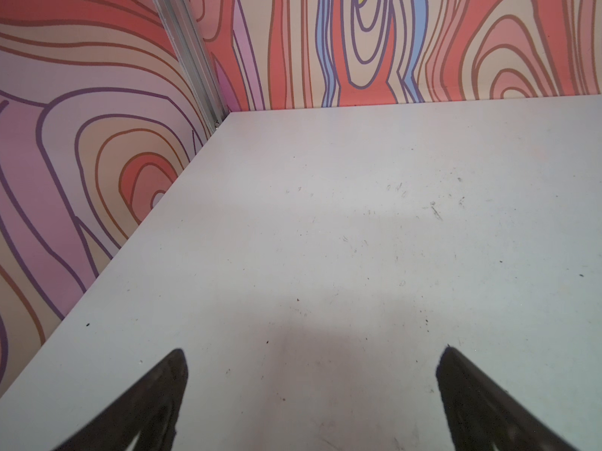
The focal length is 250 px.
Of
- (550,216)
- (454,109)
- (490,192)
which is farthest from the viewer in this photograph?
(454,109)

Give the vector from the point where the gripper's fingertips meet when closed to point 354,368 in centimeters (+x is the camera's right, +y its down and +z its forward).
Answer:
(3.1, 3.5, 6.4)

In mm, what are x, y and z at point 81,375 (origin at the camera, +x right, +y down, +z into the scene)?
(-157, 100, 189)

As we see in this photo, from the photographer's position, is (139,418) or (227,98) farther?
(227,98)

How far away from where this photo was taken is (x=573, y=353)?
142 millimetres

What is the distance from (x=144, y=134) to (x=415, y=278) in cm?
38.2

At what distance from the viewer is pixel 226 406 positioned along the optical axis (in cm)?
15.9

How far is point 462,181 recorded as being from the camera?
244 millimetres

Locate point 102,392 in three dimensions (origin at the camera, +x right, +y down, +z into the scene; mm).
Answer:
(-134, 106, 178)

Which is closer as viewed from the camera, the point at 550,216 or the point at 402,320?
the point at 402,320

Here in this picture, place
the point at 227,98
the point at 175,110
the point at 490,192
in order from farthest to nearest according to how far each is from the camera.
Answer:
the point at 227,98 > the point at 175,110 > the point at 490,192

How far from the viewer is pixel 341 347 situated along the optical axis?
16.8 cm

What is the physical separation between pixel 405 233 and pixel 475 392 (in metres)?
0.16

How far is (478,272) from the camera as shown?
0.18 metres

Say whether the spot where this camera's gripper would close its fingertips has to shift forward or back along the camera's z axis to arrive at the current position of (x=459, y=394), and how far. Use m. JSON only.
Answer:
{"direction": "back", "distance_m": 0.018}

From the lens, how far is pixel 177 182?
0.33m

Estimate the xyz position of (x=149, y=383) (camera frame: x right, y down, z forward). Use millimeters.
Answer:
(-46, 46, 81)

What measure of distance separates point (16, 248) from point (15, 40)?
0.17 meters

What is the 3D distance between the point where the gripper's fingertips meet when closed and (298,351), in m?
0.08

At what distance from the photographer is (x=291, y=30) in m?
0.37

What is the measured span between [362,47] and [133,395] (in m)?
0.43

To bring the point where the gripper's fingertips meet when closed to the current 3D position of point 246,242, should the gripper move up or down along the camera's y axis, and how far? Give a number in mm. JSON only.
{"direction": "up", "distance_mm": 34}

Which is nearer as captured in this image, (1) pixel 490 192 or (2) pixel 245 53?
(1) pixel 490 192

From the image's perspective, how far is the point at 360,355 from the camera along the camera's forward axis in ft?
0.54

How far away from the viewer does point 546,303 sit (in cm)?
16.1

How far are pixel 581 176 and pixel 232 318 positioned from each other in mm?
332

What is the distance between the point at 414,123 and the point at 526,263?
0.687ft
